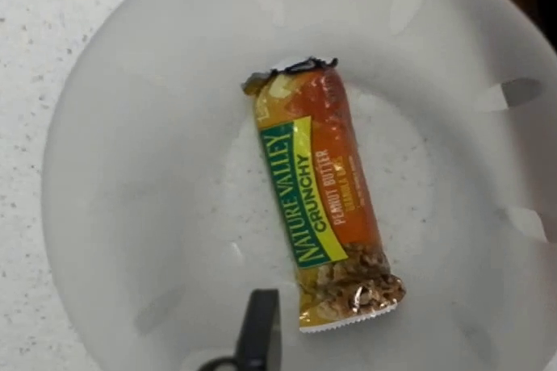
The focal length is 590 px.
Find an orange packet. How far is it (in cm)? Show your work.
Position in the image: (353, 290)
Opposite edges: (285, 68), (355, 321)
Size in the image = √((355 - 285)² + (321 - 68)²) = 263 px
Real size ≈ 11.8 cm
Depth = focal length × real size / size in the image = 590 × 11.8 / 263 = 26.5 cm
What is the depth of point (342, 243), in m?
0.267
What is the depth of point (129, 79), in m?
0.236
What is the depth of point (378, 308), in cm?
27.0
